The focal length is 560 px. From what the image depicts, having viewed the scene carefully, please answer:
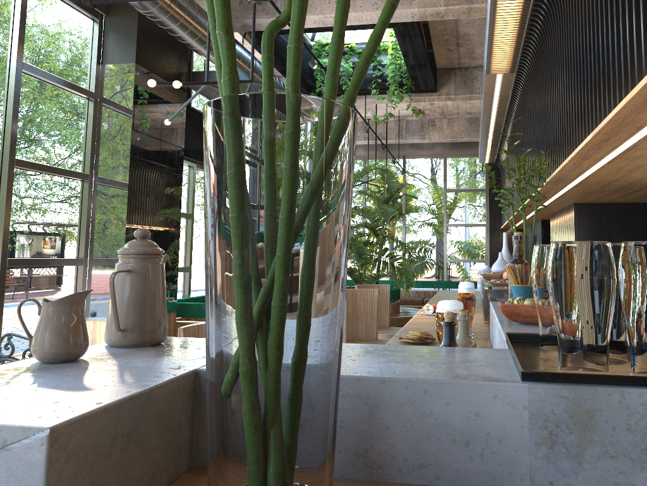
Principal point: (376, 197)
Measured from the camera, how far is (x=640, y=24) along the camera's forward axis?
230 centimetres

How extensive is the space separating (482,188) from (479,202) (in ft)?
1.08

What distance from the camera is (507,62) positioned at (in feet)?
8.85

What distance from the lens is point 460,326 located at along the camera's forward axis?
4.30ft

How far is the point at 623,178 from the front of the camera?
4542mm

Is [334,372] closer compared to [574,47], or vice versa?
[334,372]

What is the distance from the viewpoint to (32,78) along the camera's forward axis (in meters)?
4.84

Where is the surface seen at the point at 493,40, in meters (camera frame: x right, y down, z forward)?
(0.50, -0.68, 2.44)

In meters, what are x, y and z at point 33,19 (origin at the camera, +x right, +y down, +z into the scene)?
(-2.98, -1.54, 4.86)

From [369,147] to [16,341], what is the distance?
9590mm

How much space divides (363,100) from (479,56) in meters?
2.03

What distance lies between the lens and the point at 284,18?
878mm

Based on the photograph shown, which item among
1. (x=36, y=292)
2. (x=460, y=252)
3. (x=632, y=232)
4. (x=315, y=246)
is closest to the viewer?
(x=315, y=246)

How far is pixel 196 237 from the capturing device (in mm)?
7701

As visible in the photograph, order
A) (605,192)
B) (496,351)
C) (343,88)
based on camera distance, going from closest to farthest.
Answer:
(496,351), (605,192), (343,88)

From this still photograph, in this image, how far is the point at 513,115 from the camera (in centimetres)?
815

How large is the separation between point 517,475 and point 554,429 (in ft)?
0.27

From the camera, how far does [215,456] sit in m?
0.65

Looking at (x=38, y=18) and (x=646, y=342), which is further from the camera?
(x=38, y=18)

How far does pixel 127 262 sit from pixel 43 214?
4560 mm

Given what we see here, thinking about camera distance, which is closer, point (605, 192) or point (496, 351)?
point (496, 351)

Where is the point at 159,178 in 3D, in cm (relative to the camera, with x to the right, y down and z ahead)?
(-233, -21, 601)

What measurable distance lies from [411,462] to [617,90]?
2228 millimetres
